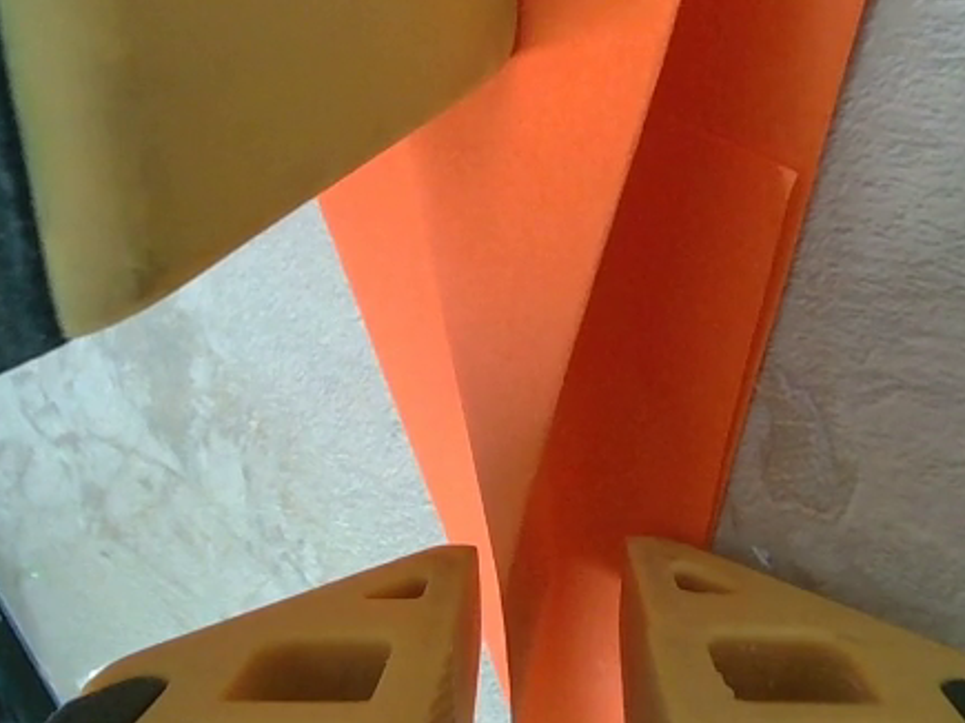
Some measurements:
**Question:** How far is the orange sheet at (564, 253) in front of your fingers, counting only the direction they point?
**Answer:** 9 millimetres

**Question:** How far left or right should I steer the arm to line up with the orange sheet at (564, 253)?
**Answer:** right 1 millimetre

